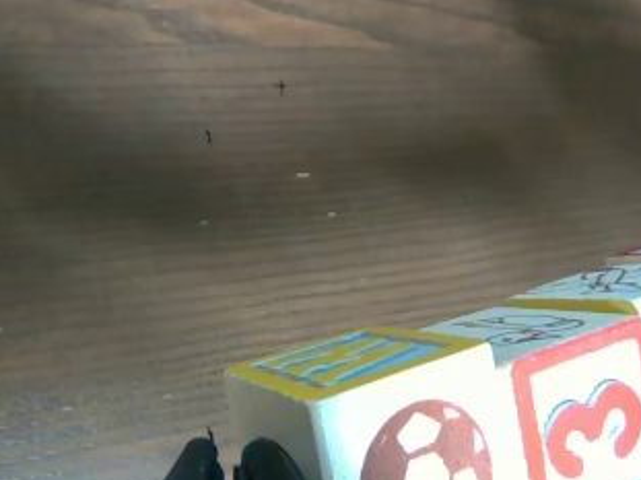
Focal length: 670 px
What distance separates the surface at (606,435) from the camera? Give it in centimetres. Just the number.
10.7

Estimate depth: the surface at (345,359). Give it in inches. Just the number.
4.1

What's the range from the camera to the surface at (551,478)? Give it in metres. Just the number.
0.100

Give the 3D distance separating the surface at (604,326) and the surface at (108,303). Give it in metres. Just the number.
0.143

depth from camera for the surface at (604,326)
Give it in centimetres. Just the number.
11.0

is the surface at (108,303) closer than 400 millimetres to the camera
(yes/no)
Yes.

